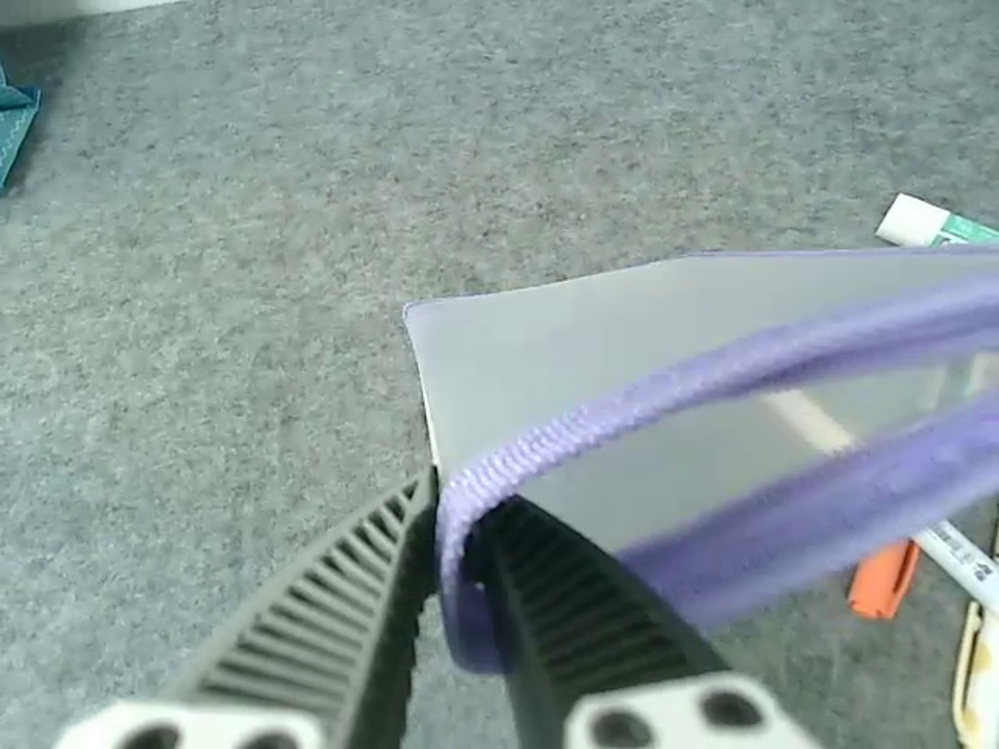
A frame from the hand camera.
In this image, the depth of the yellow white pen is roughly 0.224 m.
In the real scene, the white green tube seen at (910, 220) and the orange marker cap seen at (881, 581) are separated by 0.155 m, point to point.
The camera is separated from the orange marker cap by 0.238 m.
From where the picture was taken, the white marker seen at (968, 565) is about 0.241 m away.
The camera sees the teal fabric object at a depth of 0.387 m.
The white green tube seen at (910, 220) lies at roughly 0.300 m from the camera.
